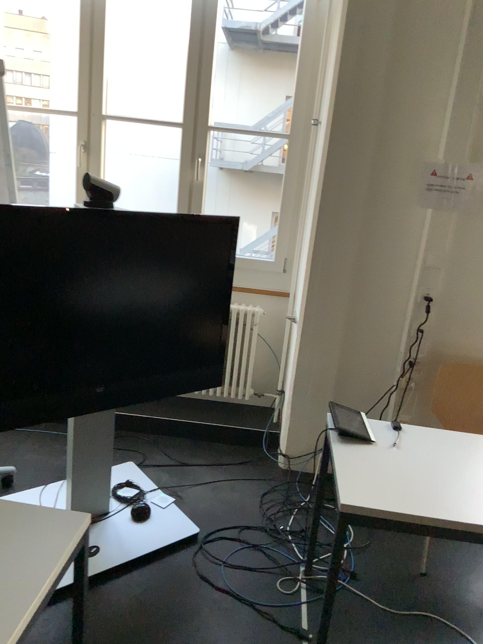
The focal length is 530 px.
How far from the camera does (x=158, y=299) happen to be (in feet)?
7.52

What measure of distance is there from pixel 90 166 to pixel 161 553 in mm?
2201

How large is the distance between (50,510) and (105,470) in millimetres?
1060

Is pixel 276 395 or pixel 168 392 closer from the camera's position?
pixel 168 392

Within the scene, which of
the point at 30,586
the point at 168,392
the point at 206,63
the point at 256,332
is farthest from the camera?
the point at 256,332

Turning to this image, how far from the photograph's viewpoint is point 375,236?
2.69m

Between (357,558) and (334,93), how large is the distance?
215 centimetres

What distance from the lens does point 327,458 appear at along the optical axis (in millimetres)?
2160

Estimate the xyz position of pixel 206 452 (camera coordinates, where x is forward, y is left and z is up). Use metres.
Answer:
(3.10, 0.20, -0.80)

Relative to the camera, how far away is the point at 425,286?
2693mm

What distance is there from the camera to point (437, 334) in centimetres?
277

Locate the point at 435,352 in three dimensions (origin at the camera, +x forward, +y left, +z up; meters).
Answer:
(2.81, -1.02, -0.20)

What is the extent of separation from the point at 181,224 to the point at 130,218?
253 mm

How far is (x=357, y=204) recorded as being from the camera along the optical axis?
104 inches

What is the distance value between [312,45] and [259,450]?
2.34m

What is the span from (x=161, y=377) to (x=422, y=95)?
5.85 feet

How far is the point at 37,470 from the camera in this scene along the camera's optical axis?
2.72 meters

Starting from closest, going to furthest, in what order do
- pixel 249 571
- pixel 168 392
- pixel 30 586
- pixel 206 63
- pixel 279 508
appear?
1. pixel 30 586
2. pixel 249 571
3. pixel 168 392
4. pixel 279 508
5. pixel 206 63

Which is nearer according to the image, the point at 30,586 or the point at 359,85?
the point at 30,586

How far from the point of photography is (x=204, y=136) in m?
3.12

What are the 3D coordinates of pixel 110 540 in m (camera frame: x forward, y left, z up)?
(2.25, 0.55, -0.95)

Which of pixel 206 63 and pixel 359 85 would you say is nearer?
pixel 359 85

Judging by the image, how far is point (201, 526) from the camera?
2.48 meters
